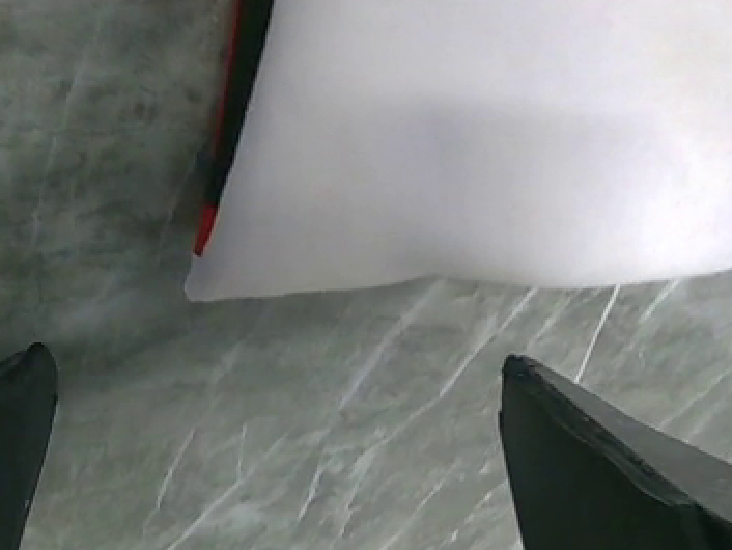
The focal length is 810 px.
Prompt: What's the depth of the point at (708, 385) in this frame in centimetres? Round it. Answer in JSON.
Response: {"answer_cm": 28}

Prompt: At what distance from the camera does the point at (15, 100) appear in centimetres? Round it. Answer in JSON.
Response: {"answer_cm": 12}

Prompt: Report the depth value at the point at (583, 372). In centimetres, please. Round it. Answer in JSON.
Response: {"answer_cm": 24}

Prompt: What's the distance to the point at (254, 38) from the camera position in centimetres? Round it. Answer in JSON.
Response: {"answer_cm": 12}

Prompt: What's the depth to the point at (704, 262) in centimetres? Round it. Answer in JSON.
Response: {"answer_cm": 20}

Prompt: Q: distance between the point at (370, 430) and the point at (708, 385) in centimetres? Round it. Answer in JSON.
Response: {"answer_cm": 14}

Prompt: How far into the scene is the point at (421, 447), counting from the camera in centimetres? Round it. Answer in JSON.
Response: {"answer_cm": 22}

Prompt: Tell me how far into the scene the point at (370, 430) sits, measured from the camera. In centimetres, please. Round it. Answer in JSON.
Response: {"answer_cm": 21}

